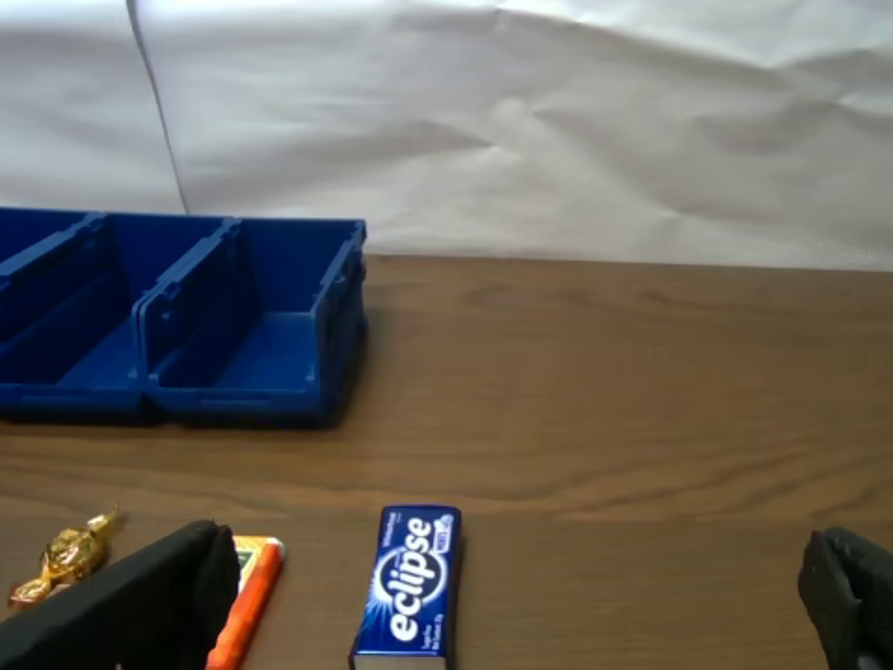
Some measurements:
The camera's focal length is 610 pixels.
[request] If a perception system reported the blue pack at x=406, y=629's side relative to the gripper in the camera view with left and right swapped by a bug, which side would it report, right or left?
[reply] right
[request] To extend this photo's scene beyond the blue pack, continuing away from the gripper, should I add canvas on the left or right edge?
[reply] left
